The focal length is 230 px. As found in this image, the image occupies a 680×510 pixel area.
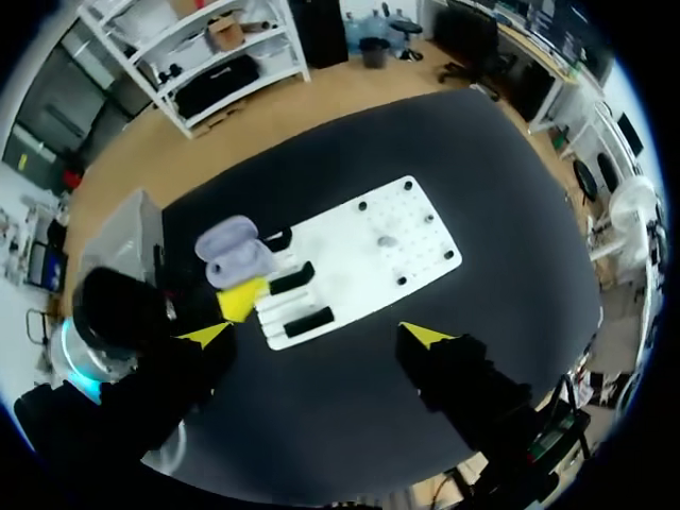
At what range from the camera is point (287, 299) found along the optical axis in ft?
0.998

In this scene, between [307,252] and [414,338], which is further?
[307,252]

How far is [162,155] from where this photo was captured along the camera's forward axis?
157.3 cm

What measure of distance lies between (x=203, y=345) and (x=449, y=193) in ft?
1.216

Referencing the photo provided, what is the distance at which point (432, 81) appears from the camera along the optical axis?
4.491ft

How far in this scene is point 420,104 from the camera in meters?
0.379

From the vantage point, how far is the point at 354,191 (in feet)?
1.118

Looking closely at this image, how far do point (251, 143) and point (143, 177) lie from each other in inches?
47.82

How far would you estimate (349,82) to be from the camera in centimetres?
145.6

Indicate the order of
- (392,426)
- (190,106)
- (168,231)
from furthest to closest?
1. (190,106)
2. (168,231)
3. (392,426)

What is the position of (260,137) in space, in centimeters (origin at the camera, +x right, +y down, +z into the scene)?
(-45.4, -77.7, 139.9)

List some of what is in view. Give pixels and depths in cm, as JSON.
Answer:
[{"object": "case", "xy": [236, 254], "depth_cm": 15.3}]

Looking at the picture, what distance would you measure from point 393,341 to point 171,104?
6.982ft

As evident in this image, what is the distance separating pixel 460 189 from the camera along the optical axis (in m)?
0.316

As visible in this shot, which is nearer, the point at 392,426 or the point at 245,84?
the point at 392,426

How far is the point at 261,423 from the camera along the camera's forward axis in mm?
257

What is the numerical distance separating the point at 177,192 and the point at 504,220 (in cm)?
182.2

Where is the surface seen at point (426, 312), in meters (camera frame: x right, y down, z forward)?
(0.138, 0.088, 0.277)
